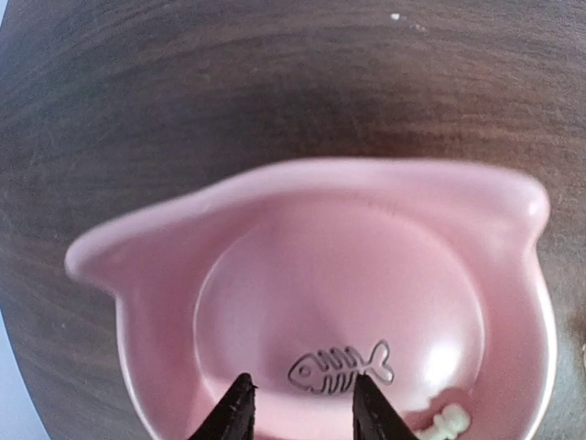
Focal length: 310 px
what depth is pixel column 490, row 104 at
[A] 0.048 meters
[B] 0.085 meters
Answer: B
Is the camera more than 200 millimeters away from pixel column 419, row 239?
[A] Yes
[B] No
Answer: B
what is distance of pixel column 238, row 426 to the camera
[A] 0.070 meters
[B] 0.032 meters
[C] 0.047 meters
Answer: A
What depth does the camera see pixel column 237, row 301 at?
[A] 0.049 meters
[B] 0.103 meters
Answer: B
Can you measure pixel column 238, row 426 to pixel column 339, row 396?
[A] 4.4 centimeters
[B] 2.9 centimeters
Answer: A
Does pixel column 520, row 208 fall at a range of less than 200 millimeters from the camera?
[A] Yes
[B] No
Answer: A
